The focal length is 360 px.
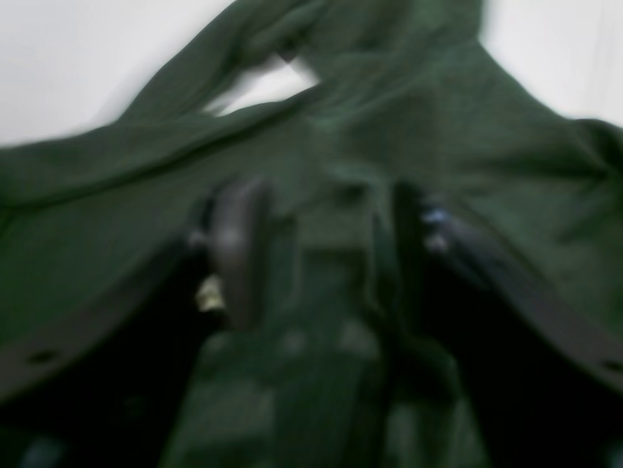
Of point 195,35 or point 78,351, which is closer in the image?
point 78,351

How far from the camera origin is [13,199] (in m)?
0.199

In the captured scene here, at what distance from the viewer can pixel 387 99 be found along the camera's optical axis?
168 mm

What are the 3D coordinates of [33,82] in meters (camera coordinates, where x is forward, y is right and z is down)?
(0.222, -0.169, -0.092)

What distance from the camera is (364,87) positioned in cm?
17.1

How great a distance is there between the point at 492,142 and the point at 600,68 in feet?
0.265

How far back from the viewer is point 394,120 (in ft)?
0.547

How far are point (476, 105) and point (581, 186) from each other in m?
0.062

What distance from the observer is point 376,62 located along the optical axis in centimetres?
17.1

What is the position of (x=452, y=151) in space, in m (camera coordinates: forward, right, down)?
(0.163, 0.066, -0.038)

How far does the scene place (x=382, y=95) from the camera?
16.9 centimetres

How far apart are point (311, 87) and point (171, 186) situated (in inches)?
3.49

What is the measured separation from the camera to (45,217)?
19.8cm

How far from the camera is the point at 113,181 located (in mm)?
191

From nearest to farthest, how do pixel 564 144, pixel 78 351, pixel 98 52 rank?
pixel 78 351, pixel 564 144, pixel 98 52

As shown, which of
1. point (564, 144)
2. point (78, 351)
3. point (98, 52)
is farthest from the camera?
point (98, 52)

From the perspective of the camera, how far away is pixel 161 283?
73 millimetres

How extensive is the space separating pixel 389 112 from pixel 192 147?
0.326ft

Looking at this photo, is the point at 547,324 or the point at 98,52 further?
the point at 98,52

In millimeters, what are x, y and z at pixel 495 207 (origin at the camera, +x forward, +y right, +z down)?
(161, 86, -12)

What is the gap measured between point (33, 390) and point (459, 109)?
17.6 centimetres

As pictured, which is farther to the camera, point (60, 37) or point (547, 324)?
point (60, 37)

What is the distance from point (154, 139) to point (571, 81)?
8.61 inches
